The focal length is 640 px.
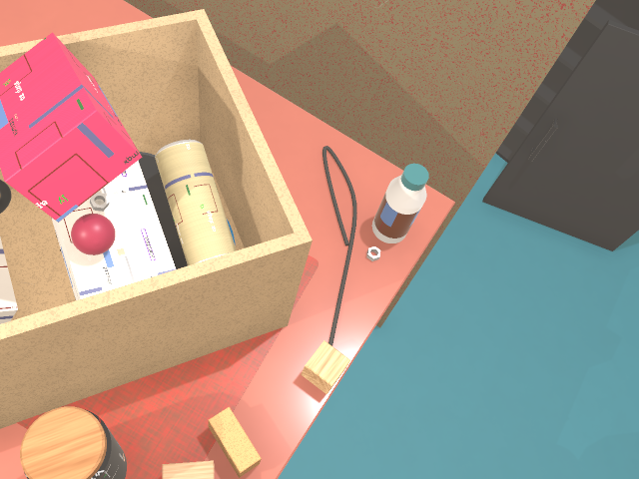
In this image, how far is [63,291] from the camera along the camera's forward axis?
2.441 feet

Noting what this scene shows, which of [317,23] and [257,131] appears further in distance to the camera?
[317,23]

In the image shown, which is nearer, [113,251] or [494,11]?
[113,251]

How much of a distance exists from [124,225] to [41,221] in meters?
0.202

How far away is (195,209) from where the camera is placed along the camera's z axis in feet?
2.148

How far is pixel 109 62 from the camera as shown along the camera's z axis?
68.4cm

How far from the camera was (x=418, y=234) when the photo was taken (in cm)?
85.6

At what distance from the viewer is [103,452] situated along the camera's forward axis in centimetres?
54.1

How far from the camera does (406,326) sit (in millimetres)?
1592

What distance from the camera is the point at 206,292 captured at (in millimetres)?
580

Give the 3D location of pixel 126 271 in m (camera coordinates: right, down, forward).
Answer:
(-0.188, 0.032, 0.621)

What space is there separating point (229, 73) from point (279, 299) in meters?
0.240

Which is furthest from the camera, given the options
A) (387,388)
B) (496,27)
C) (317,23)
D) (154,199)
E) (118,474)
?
(387,388)

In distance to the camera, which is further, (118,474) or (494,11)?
(494,11)

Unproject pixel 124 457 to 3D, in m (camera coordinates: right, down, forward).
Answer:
(-0.199, 0.222, 0.650)

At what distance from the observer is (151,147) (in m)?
0.838

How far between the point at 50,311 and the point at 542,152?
1.330m

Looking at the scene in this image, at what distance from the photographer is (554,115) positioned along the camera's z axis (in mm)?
1458

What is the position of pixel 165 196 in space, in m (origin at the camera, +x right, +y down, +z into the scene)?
(-0.176, -0.050, 0.730)

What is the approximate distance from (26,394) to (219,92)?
0.360 m

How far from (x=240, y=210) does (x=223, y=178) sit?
62 millimetres

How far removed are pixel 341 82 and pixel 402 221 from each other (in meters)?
0.321

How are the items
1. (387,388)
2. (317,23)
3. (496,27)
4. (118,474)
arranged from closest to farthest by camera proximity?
1. (118,474)
2. (496,27)
3. (317,23)
4. (387,388)
